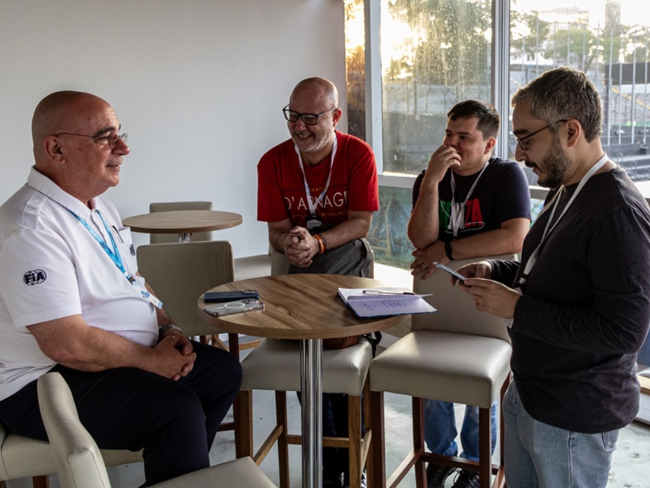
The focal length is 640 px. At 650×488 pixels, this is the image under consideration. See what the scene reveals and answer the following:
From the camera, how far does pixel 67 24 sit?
13.4 feet

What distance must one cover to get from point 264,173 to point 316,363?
45.3 inches

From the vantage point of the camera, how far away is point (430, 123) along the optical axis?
4.35 meters

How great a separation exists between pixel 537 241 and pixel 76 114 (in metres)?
1.50

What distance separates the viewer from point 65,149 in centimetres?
210

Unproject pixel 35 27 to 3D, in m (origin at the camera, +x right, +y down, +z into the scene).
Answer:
(-1.79, -1.34, 3.96)

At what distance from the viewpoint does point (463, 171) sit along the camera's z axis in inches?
107

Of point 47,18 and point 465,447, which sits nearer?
point 465,447

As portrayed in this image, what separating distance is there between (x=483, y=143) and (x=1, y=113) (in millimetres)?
2906

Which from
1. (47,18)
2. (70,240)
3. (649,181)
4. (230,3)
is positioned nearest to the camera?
(70,240)

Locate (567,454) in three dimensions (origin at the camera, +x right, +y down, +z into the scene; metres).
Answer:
(0.61, 0.53, 1.63)

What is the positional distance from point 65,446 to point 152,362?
3.29 ft

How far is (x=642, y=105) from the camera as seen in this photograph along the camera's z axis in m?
3.14

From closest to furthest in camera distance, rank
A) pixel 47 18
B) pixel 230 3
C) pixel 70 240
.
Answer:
pixel 70 240 → pixel 47 18 → pixel 230 3

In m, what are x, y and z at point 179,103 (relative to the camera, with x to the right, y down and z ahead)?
(-1.04, -1.00, 4.58)

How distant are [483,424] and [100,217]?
1555 mm

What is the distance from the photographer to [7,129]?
3900mm

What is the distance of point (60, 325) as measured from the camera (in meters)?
1.86

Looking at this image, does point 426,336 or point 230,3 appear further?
point 230,3

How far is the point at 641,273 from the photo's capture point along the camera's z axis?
146 cm

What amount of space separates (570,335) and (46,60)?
367 centimetres

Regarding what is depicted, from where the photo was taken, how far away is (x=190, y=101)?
4.63 metres

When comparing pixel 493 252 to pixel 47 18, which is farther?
pixel 47 18
